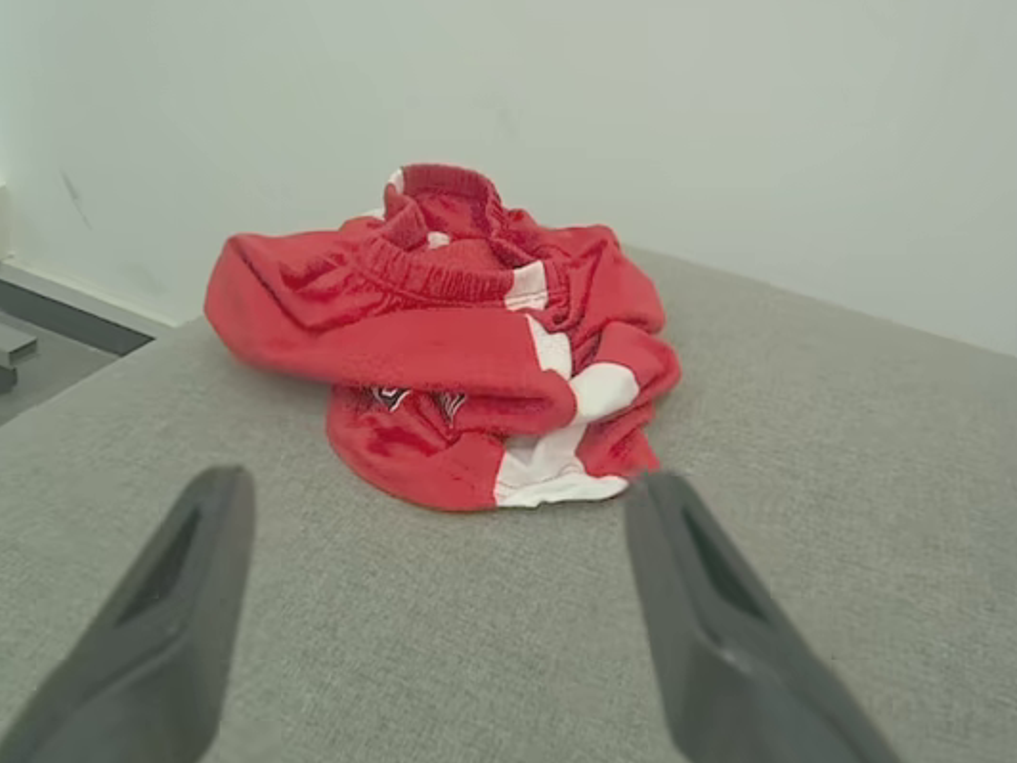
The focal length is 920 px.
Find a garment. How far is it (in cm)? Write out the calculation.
Pixel: (454, 335)
Edge pixels: (227, 245), (647, 425)
Apparent size = sqrt((647 - 227)^2 + (425 - 245)^2) = 457 px
True size: about 17.8 cm
Distance = focal length * true size / apparent size = 920 * 17.8 / 457 = 35.8 cm
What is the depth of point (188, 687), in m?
0.082
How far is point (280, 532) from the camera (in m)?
0.297
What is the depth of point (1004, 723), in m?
0.248
